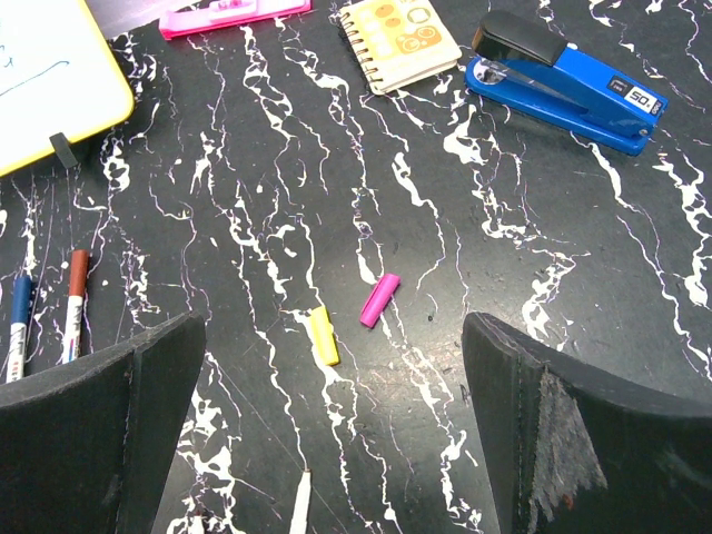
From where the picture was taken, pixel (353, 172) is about 0.365 m away.
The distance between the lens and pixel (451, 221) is 0.336 m.
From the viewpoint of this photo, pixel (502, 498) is 0.112 m away.
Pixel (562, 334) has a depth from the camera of 0.296 m.
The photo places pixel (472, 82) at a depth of 0.364 m.
